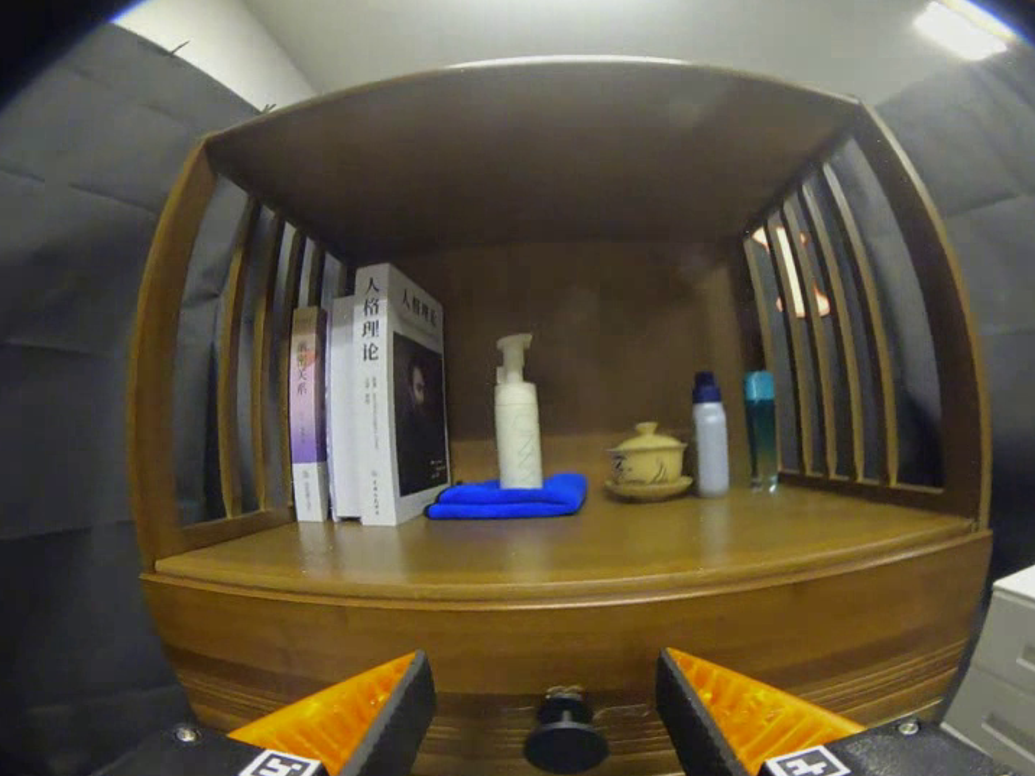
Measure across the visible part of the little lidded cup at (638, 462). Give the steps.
Actual span ≈ 7.0 cm
Edge pixels: (612, 462), (684, 462)
Span in the image = 684 - 612 = 72 px
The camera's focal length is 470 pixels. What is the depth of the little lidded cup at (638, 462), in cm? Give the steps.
Distance from the camera = focal length * actual span / span in the image = 470 * 7.0 / 72 = 45.7 cm
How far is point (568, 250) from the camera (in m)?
0.55
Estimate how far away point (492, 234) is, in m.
0.51
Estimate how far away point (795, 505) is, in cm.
34.7
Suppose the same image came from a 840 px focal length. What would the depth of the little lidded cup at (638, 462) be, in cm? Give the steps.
Distance from the camera = focal length * actual span / span in the image = 840 * 7.0 / 72 = 81.7 cm
